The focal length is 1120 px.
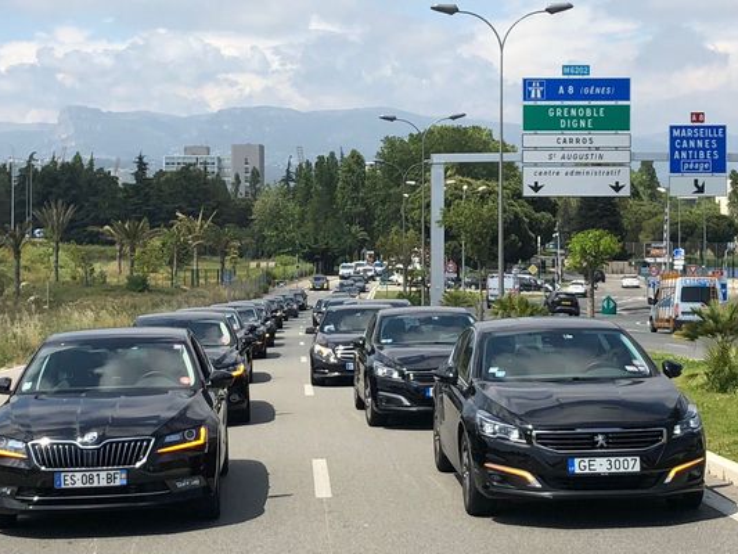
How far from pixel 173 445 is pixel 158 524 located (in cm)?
86

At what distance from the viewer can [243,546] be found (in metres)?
7.77

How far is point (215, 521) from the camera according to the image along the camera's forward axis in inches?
341

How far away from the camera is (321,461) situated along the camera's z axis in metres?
11.6

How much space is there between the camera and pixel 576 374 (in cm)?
944

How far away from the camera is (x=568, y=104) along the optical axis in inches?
1401

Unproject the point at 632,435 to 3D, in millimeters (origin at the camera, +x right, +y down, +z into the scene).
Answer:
(1876, 1131, 7971)

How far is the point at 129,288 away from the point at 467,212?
27118 mm

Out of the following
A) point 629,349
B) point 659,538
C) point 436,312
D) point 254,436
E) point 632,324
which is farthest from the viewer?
point 632,324

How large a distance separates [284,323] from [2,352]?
112 ft

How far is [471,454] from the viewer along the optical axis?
8.47 m

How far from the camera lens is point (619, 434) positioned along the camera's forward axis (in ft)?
26.1

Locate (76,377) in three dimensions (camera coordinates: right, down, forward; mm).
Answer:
(-2520, 866, 9594)

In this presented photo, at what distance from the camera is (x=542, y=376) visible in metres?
9.40

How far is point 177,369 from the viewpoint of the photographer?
9922 millimetres

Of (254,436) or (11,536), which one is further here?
(254,436)

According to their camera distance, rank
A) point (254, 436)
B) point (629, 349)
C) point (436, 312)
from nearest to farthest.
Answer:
point (629, 349) < point (254, 436) < point (436, 312)

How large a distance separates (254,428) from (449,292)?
42460 millimetres

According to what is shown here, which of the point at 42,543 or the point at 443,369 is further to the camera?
the point at 443,369

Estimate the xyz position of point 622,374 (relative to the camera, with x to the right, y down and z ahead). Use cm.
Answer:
(213, 82, 938)

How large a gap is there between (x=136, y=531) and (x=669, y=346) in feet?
91.2

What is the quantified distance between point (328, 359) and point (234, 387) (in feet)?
19.5

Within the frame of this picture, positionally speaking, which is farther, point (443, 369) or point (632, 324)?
point (632, 324)
